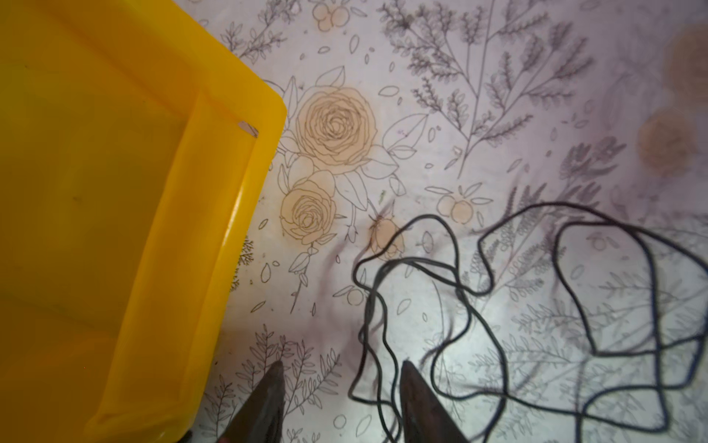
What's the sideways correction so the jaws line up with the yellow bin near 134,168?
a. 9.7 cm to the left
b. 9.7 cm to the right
a
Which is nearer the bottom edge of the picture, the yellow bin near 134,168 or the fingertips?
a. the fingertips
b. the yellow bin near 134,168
a
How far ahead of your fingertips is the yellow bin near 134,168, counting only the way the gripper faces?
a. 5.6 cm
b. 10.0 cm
a
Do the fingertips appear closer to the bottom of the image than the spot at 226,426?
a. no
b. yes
a
